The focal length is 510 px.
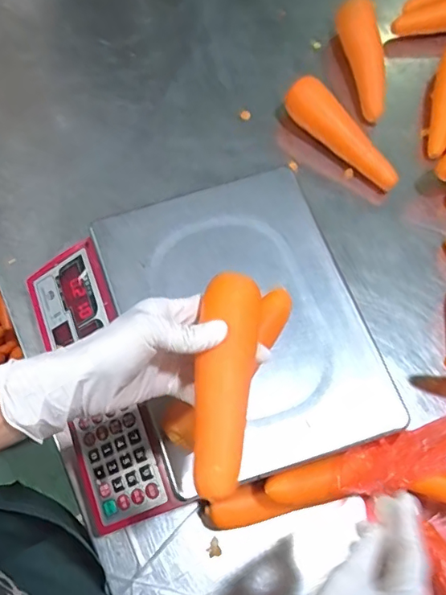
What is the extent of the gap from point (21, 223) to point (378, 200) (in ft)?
1.50

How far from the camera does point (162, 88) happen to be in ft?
2.43

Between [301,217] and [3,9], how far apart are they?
1.971 ft

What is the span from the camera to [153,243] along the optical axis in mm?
526

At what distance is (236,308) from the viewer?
358 mm

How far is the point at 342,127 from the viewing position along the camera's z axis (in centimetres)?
68.9

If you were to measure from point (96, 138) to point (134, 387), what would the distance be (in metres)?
0.46

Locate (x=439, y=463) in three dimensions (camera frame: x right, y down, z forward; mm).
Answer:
(191, 151, 458)

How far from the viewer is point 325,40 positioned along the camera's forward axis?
0.82 metres

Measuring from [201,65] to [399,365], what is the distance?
486 millimetres

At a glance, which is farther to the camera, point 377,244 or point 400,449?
point 377,244

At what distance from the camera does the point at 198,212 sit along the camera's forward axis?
1.770 feet

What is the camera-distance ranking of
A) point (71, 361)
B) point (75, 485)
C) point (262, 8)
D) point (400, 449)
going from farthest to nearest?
1. point (262, 8)
2. point (75, 485)
3. point (400, 449)
4. point (71, 361)

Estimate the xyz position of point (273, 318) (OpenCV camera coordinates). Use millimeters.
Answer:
(43, 23, 464)

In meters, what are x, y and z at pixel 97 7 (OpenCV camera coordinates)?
(-0.191, -0.418, 0.815)

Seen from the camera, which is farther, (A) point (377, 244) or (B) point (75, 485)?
(A) point (377, 244)

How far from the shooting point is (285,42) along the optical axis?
81.3cm

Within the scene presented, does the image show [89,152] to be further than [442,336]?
Yes

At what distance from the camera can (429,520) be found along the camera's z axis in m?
0.50

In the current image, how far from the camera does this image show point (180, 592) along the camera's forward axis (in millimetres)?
473

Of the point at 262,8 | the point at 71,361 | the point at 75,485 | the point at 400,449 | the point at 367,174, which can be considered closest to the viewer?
the point at 71,361

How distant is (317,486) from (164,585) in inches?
7.35

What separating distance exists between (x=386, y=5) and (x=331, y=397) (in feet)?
2.37
